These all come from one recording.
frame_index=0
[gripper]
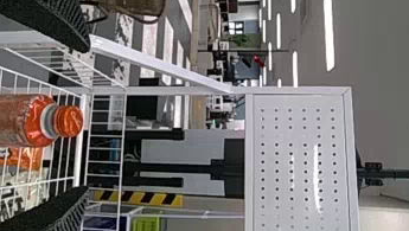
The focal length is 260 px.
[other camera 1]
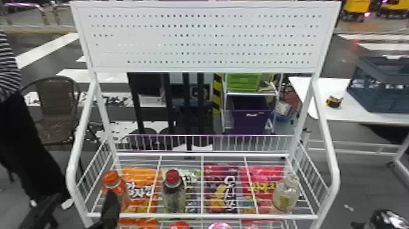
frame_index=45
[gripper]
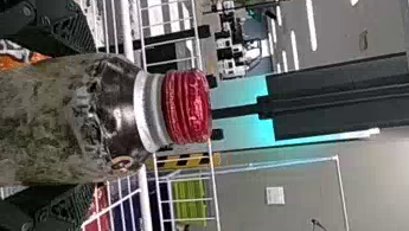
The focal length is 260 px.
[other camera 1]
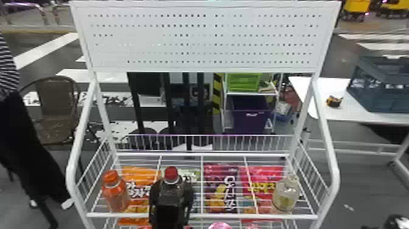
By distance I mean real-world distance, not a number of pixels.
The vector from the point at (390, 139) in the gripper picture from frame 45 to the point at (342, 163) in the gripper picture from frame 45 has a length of 1 foot.
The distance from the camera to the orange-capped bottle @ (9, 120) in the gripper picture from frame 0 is 1 foot.
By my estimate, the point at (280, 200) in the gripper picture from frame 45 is 6 feet from the camera.
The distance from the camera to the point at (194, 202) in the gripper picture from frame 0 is 7 feet.
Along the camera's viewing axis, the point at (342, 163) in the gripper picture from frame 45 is 6 feet out.
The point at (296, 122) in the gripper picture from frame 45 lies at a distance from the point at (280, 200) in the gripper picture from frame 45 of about 3 feet.
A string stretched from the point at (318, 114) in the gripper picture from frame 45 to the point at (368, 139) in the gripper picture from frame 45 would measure 3 feet.
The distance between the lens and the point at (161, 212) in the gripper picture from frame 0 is 7 feet.
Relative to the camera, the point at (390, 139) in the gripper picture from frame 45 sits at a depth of 6 feet.
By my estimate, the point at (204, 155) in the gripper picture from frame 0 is 7 feet from the camera.
